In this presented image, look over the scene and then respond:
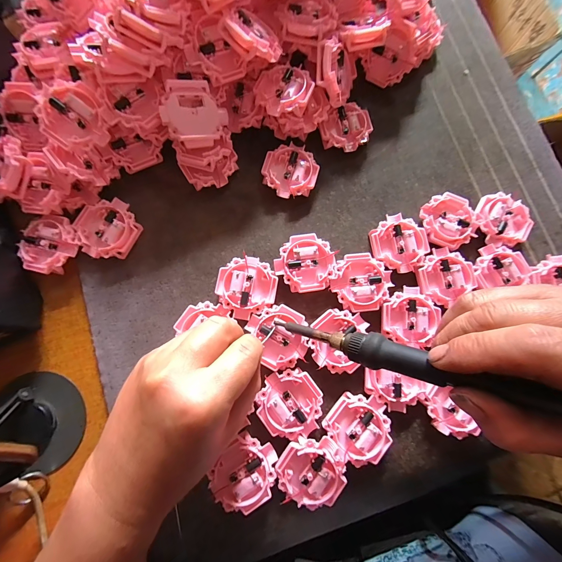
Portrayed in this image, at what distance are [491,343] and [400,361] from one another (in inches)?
1.87

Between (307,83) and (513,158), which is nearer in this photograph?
(307,83)

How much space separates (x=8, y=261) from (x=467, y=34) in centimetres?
53.0

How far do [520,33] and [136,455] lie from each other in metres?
1.006

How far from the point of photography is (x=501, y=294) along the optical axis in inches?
5.92

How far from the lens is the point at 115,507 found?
0.149m

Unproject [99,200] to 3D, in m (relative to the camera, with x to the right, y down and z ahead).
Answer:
(-0.168, -0.075, 0.254)

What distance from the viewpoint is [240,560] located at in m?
0.228

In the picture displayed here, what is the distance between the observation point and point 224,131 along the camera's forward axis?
9.95 inches

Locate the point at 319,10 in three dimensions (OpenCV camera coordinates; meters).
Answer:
(0.035, -0.246, 0.249)

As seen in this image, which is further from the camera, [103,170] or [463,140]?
[463,140]

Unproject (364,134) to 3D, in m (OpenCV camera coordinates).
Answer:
(0.083, -0.146, 0.273)

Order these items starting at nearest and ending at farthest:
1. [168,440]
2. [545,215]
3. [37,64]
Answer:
[168,440]
[37,64]
[545,215]

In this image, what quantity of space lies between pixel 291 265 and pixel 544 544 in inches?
11.19

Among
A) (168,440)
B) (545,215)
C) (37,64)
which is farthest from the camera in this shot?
(545,215)

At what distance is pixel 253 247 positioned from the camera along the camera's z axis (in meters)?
0.261

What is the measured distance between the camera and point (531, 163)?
0.294 meters

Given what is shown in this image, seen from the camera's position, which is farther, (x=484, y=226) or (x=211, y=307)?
(x=484, y=226)

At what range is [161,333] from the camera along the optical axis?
244mm

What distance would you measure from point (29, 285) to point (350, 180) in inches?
12.38

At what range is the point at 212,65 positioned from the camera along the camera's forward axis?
234 mm

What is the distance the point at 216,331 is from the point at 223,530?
0.177 meters

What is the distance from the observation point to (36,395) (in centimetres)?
23.4
